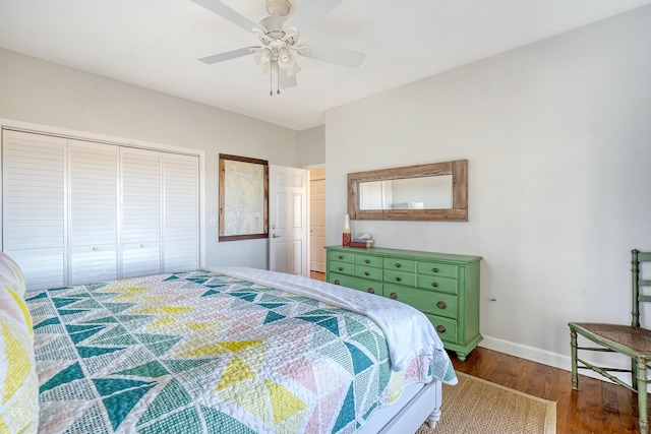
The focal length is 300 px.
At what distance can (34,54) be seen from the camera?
104 inches

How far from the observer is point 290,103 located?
12.2 ft

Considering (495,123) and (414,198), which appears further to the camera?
(414,198)

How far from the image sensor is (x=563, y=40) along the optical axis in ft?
7.64

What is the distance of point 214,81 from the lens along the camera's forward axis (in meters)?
3.15

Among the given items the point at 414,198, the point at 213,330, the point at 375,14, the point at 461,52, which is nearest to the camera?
the point at 213,330

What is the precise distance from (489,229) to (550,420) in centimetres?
142

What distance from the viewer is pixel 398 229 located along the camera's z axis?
3307 mm

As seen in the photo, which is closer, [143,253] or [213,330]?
[213,330]

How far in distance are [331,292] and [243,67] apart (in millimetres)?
2282

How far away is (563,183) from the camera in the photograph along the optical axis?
91.6 inches

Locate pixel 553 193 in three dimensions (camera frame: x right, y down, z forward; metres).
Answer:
(1.79, -0.18, 2.36)

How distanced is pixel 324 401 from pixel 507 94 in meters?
2.78

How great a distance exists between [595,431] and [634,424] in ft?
0.84

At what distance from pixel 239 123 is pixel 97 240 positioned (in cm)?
219

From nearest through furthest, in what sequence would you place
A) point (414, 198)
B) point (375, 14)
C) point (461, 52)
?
point (375, 14) → point (461, 52) → point (414, 198)

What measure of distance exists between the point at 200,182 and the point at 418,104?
270cm

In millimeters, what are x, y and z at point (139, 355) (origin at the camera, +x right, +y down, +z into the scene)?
(-630, 470, 1025)

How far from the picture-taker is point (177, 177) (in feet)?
11.8

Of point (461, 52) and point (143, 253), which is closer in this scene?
point (461, 52)

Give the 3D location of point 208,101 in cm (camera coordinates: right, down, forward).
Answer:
(-143, -142, 369)

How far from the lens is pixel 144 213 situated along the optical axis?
3.33m

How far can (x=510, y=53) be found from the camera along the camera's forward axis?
2561mm
